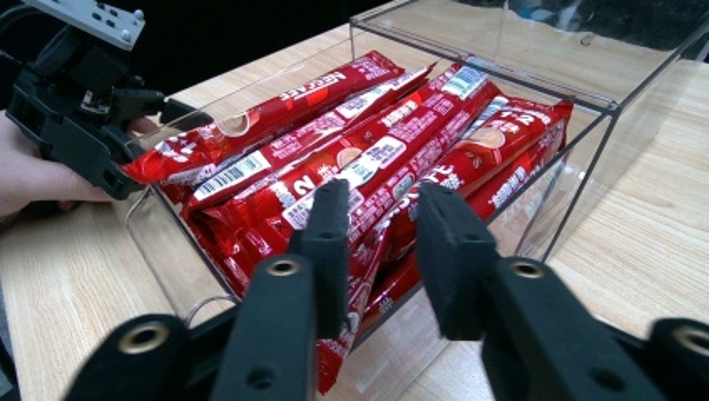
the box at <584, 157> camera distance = 154mm
